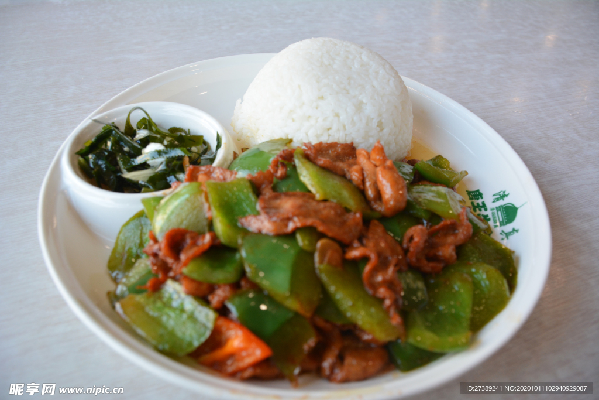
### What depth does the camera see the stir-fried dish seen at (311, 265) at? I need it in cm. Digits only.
18.5

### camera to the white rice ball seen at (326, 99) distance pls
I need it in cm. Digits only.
28.7

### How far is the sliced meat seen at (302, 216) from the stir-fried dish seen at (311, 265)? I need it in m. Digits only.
0.022

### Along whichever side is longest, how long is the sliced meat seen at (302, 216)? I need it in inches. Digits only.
2.2

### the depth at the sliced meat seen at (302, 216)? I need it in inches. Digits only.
7.5

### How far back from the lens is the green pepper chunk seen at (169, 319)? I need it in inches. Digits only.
7.1

